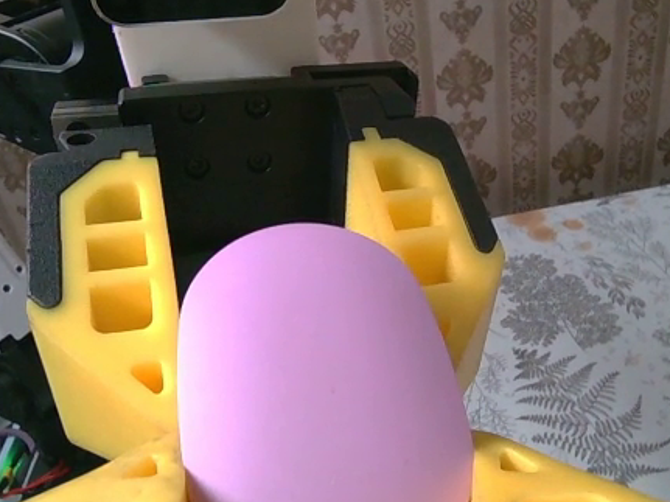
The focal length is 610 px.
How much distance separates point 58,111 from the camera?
0.479 feet

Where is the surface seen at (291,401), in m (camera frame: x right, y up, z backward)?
(-0.006, -0.020, -0.083)

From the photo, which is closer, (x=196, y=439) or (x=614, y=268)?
(x=196, y=439)

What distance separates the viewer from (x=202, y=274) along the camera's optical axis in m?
0.098

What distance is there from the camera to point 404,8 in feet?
2.242

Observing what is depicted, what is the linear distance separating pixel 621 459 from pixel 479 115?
1.464 ft

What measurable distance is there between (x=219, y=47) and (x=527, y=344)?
0.489 m

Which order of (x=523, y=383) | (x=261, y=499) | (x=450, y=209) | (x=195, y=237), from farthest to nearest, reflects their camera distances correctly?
(x=523, y=383) → (x=195, y=237) → (x=450, y=209) → (x=261, y=499)

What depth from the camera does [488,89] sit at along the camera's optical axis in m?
0.744

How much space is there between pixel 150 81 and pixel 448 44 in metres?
0.621

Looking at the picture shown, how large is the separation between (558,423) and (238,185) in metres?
0.422

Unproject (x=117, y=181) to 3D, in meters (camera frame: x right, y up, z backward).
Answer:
(-0.044, 0.014, -0.122)

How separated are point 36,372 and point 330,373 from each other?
442 millimetres

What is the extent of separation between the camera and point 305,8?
5.83 inches

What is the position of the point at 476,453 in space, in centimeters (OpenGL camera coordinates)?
(1.9, -2.8, -8.4)

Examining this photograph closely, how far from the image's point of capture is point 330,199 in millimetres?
167

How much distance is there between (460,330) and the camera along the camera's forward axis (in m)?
0.113

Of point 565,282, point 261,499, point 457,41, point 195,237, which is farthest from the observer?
point 457,41

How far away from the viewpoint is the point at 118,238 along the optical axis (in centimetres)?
11.4

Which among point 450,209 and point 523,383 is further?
point 523,383

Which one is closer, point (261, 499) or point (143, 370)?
point (261, 499)

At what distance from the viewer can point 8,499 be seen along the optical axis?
512 mm
